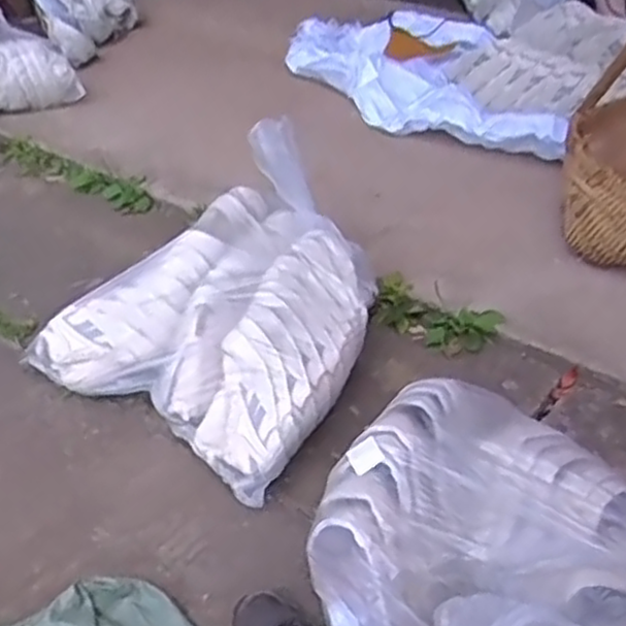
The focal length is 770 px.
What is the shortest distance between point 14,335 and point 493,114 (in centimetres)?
117.4

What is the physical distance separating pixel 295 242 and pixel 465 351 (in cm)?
35.1

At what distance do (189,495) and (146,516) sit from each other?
0.068 m

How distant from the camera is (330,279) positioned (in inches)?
49.15

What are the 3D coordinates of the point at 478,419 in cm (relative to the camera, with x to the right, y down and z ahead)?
(22.6, 14.5, 102.8)

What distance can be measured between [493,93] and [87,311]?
1152 mm

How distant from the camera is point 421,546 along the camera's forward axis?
882 mm

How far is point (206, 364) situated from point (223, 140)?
1106mm

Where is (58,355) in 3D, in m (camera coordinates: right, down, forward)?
(-0.416, 0.074, 1.305)

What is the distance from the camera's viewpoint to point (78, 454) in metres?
1.251

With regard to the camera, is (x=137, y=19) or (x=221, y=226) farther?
(x=137, y=19)

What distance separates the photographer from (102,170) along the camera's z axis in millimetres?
1920

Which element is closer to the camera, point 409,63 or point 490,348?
point 490,348

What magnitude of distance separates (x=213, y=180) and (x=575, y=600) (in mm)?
1404

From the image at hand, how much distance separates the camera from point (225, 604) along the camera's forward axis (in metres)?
0.978

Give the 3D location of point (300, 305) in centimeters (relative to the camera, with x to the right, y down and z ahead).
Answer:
(-1.7, -0.9, 119.8)

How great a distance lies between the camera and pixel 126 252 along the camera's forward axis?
5.765 feet

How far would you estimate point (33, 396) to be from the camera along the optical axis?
136.9 centimetres

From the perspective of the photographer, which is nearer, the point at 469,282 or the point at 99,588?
the point at 99,588

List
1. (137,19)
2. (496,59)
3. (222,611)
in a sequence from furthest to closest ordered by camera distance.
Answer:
1. (137,19)
2. (496,59)
3. (222,611)

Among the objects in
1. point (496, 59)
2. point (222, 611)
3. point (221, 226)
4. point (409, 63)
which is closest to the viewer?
point (222, 611)

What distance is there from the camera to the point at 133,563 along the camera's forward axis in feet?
3.486

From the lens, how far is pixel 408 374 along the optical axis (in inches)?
51.41
